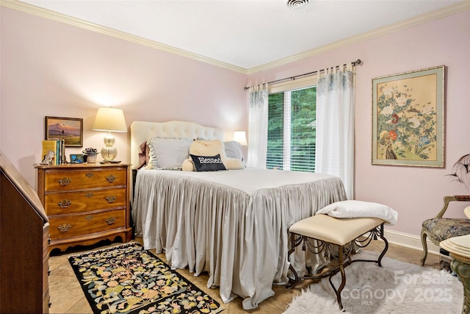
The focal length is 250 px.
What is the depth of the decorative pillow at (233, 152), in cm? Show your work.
Endpoints: (223, 142), (243, 161)
True size ≈ 38.2 cm
Size in pixels = √((243 − 223)² + (161 − 142)²) = 28 px
Depth = focal length × true size ÷ size in pixels = 250 × 38.2 ÷ 28 = 341.1 cm
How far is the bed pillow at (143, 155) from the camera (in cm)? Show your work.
Endpoints: (144, 141), (142, 167)
True size ≈ 33.0 cm
Size in pixels = √((144 − 142)² + (167 − 141)²) = 26 px
Depth = focal length × true size ÷ size in pixels = 250 × 33.0 ÷ 26 = 317.3 cm
